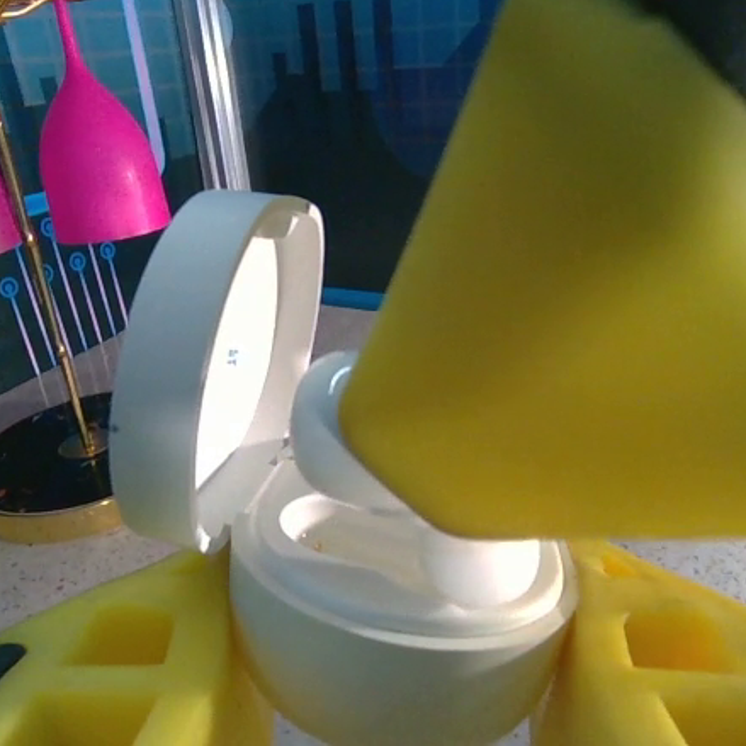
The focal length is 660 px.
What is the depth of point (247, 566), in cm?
6.4
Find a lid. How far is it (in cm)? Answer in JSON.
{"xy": [182, 381], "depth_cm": 5.6}
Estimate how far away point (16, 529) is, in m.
0.389
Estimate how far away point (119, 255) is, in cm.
67.7
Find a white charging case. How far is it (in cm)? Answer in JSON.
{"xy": [361, 651], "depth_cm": 5.9}
